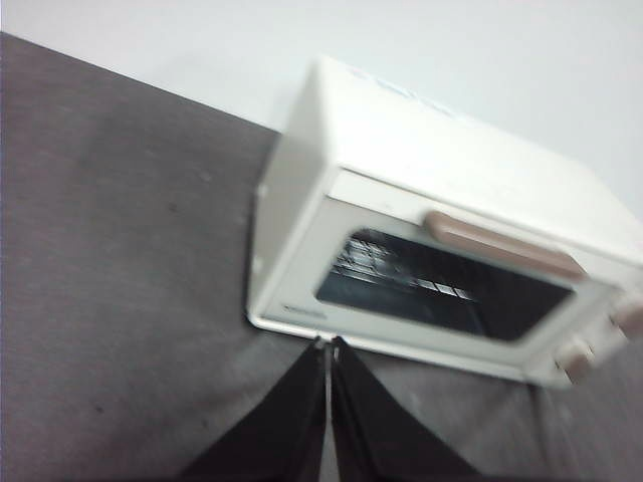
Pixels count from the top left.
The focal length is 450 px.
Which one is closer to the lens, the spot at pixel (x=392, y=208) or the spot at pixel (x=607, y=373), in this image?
the spot at pixel (x=392, y=208)

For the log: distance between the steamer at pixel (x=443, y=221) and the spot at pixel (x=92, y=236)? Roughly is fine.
322 millimetres

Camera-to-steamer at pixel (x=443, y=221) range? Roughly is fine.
316 millimetres

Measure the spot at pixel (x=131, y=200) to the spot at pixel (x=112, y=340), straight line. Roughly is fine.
182 millimetres

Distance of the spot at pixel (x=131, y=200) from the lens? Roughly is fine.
489 millimetres

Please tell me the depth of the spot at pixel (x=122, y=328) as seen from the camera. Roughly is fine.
371 millimetres

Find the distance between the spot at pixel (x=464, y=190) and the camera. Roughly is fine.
338 millimetres

